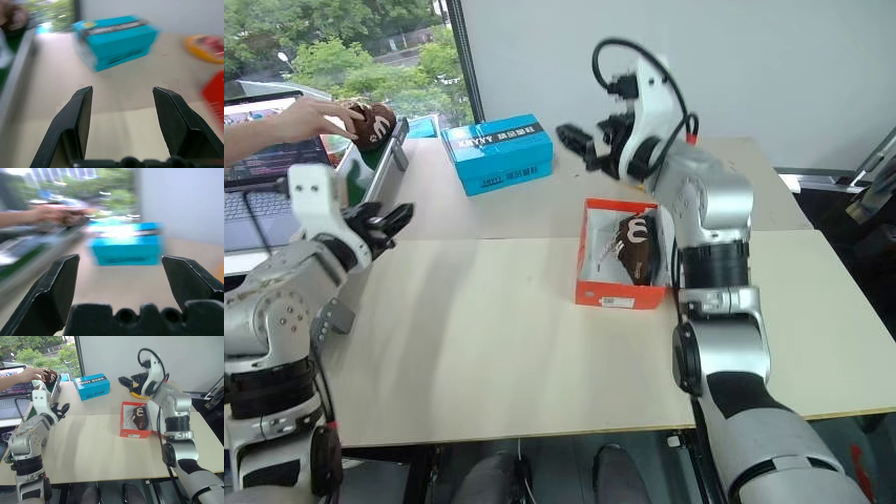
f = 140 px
Judge whether the spot at (8, 22) lies more than 0.61 metres away from the camera. Return a boolean.
False
Tell which is farther away: the spot at (11, 85) or the spot at (81, 155).
The spot at (11, 85).
Are the camera and the spot at (53, 129) less than 0.13 metres apart? Return a boolean.
True
How far from the camera would you say the spot at (131, 119) is, in meters?
About 0.302 metres.
Relative to the camera, is the spot at (54, 131) nearer than the spot at (123, 28)? Return a boolean.
True
Estimate the distance that separates the spot at (8, 22) and the spot at (81, 155). Answer in meters.
About 0.493 metres.
